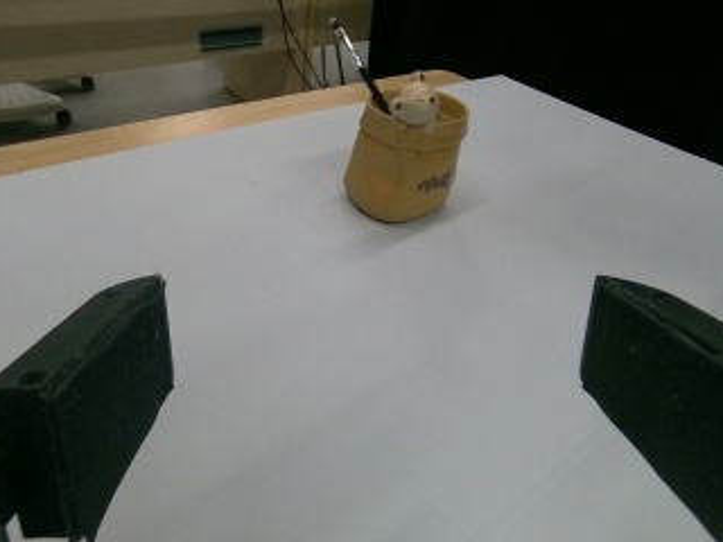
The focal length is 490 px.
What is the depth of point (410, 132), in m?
0.323
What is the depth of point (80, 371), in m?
0.065
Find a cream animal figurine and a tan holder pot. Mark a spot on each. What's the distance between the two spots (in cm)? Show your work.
Cream animal figurine: at (414, 107), depth ≈ 30.6 cm
Tan holder pot: at (401, 175), depth ≈ 34.2 cm
Gap across the image ≈ 3.6 cm
Depth gap = 34.2 - 30.6 = 3.6 cm
Distance = sqrt(gap across the image^2 + depth gap^2) = sqrt(3.6^2 + 3.6^2) = 5.1 cm
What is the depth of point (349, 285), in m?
0.311
